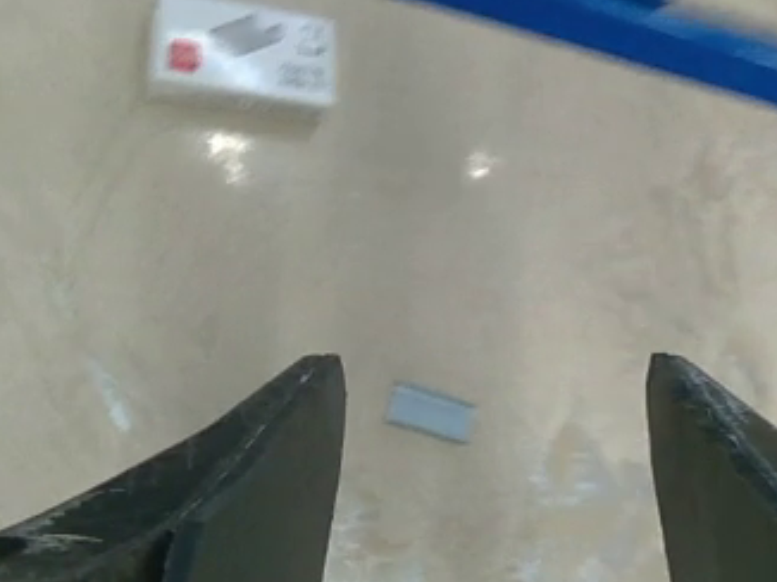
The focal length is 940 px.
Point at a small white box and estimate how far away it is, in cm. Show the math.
Position in the image: (215, 46)
Endpoints: (150, 42), (335, 58)
Apparent size = √((335 - 150)² + (58 - 42)²) = 186 px
True size ≈ 5.5 cm
Depth = focal length · true size / apparent size = 940 · 5.5 / 186 = 27.8 cm
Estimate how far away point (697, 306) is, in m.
0.357
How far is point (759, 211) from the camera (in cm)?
38.6
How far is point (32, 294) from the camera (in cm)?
25.0
